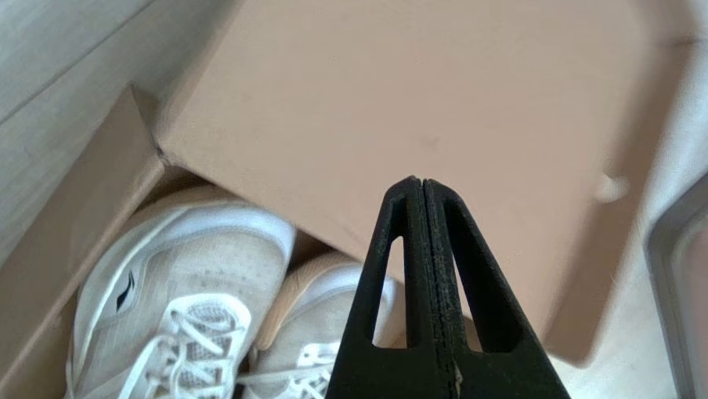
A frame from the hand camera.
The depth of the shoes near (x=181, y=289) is 320 millimeters.
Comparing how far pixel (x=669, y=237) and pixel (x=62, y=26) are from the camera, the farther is pixel (x=669, y=237).
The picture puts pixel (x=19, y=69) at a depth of 288 millimeters.
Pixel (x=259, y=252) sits 335 millimeters from the camera.
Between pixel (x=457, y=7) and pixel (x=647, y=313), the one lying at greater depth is pixel (x=647, y=313).
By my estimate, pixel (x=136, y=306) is 320 millimeters from the camera.
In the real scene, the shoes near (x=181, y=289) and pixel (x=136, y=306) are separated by 30 millimeters, point to point.
